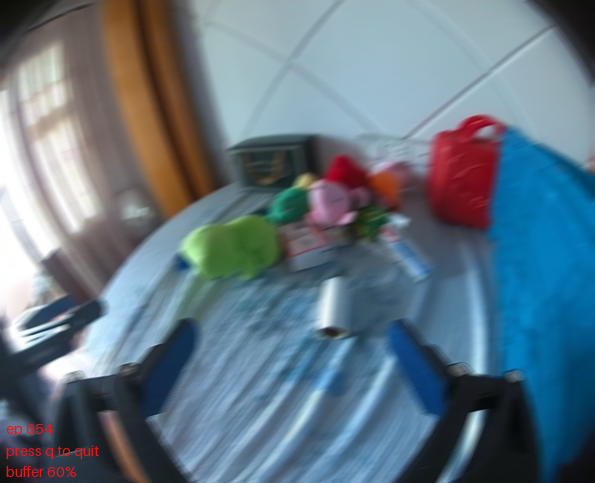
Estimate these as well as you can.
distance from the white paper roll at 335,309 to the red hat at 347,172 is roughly 0.307 meters
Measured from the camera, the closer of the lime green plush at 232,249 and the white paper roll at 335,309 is the white paper roll.
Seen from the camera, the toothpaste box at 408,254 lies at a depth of 0.402 meters.
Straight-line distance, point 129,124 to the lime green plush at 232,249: 0.963 meters.
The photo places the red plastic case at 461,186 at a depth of 0.410 meters.
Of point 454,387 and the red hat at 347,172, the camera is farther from the red hat at 347,172.
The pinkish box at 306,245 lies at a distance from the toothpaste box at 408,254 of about 0.200 meters.
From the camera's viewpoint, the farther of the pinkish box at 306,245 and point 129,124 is point 129,124.
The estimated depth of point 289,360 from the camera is 0.336 meters.
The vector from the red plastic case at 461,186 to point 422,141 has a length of 0.202 meters.
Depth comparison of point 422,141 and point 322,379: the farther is point 422,141.
